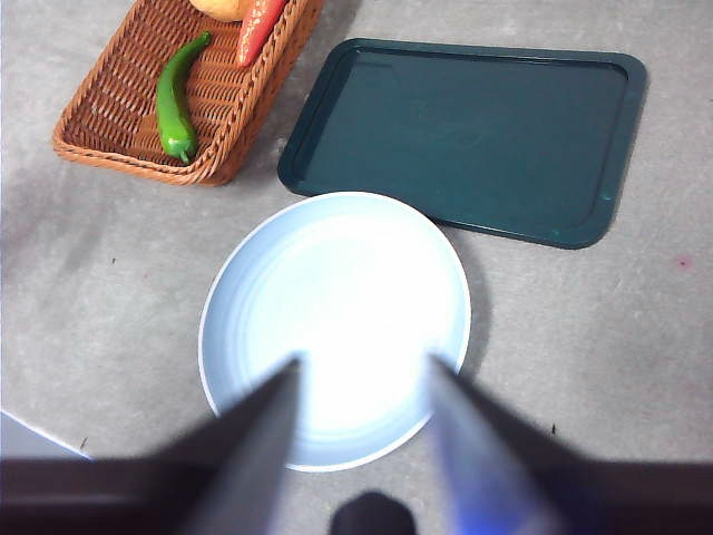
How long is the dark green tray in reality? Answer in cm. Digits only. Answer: 27.0
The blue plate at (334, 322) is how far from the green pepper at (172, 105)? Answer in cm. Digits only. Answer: 25.4
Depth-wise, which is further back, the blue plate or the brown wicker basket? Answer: brown wicker basket
